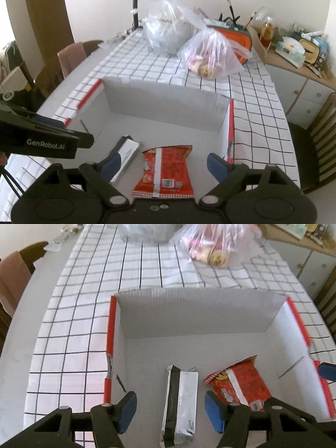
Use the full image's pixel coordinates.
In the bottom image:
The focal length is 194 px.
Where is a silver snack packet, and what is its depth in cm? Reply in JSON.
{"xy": [181, 407], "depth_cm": 25.4}
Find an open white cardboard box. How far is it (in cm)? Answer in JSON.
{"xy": [194, 311], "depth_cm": 28.7}
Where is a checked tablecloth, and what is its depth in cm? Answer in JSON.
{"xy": [90, 301], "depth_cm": 37.1}
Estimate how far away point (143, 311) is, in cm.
27.4
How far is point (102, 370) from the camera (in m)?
0.30
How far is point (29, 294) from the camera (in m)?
0.38
